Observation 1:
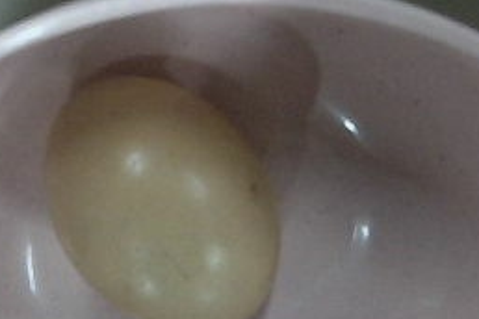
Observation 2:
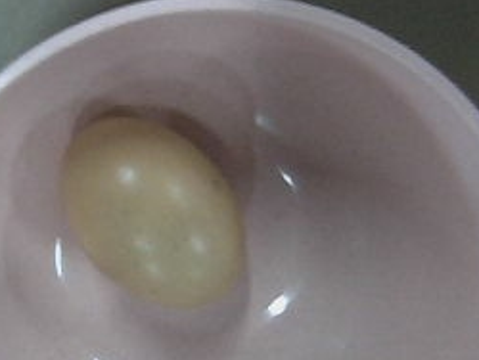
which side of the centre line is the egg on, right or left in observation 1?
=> Left
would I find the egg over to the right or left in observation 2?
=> Left
